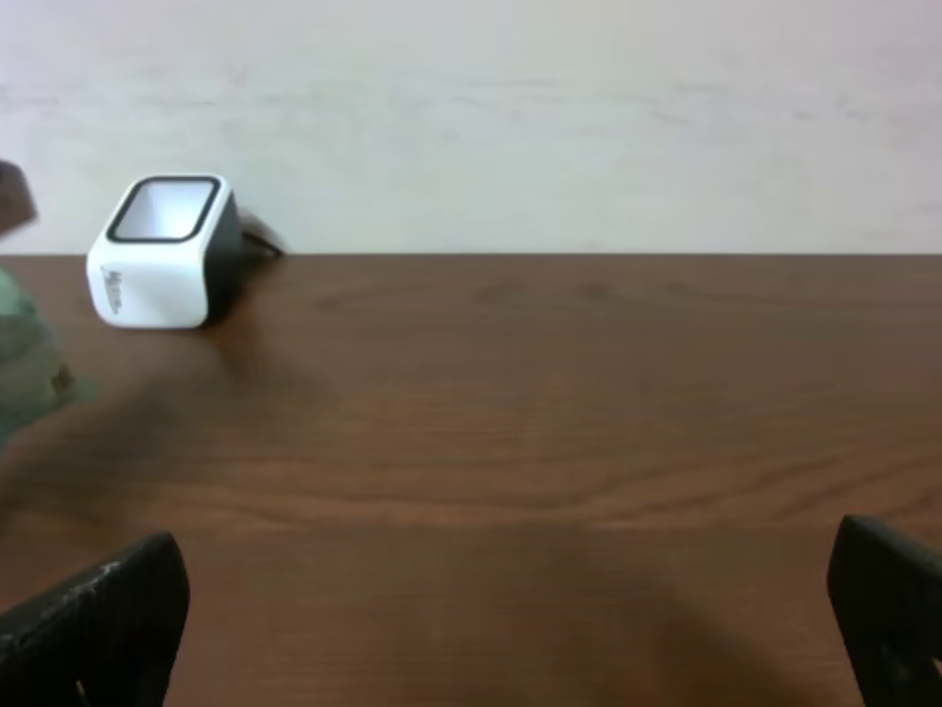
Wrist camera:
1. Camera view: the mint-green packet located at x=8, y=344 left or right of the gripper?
left
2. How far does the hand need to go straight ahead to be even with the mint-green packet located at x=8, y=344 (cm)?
19.8 cm
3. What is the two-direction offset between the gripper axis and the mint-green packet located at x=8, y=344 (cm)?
left: 22.9 cm / down: 5.0 cm
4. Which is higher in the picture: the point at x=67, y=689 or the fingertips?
the fingertips
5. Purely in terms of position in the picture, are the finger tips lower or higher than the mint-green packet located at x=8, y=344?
lower
